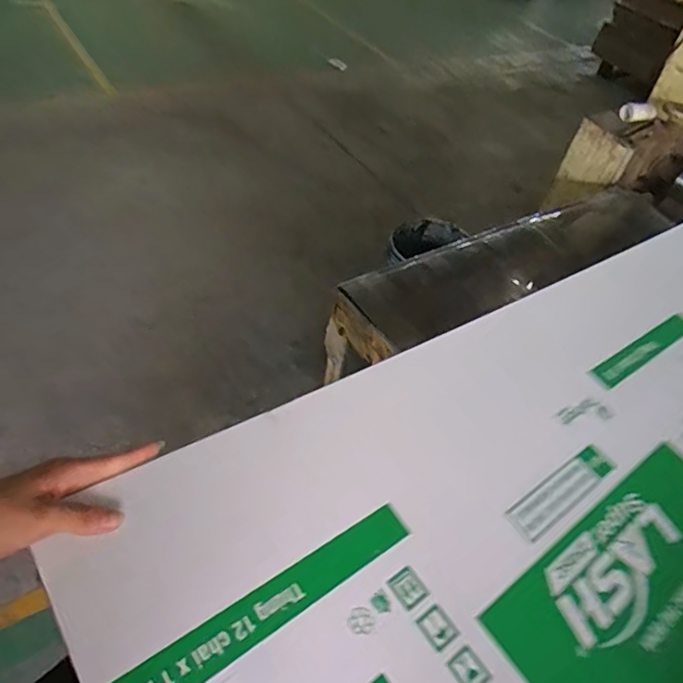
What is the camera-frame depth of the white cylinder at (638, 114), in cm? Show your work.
Opposite edges: (618, 114), (657, 110)
Actual size across the line of sight ≈ 10.3 cm
Size in the image = √((657 - 618)² + (114 - 110)²) = 39 px
Focal length ≈ 520 px
Depth = focal length · actual size / size in the image = 520 · 10.3 / 39 = 137.3 cm
